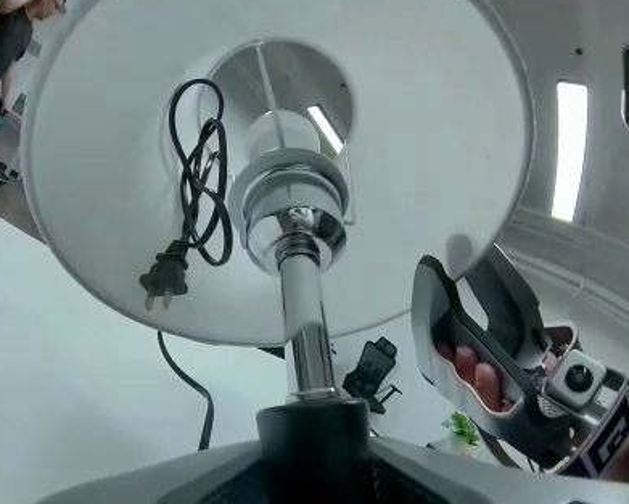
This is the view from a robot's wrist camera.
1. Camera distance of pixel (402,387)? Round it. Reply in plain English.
Close to 274 centimeters.
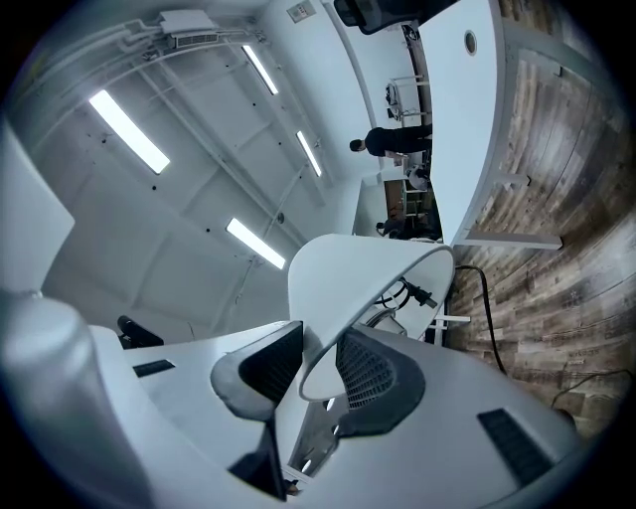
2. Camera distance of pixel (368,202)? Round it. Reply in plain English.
Close to 570 centimeters.
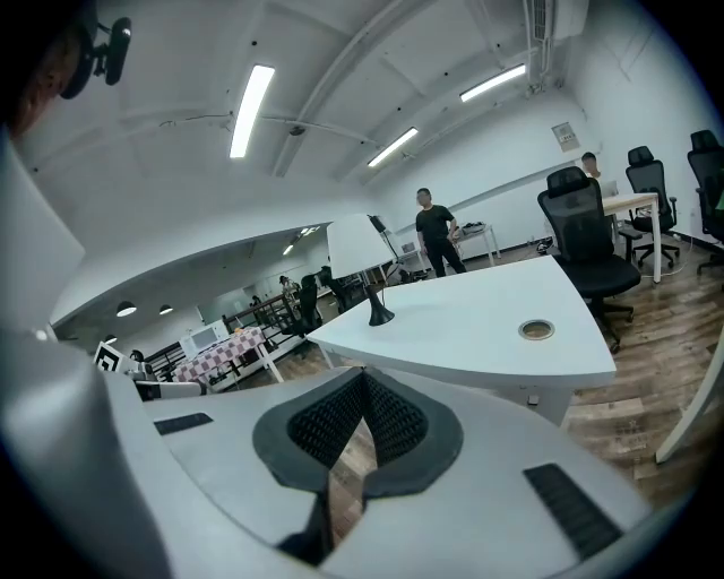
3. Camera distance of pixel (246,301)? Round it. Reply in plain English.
Close to 460 centimeters.
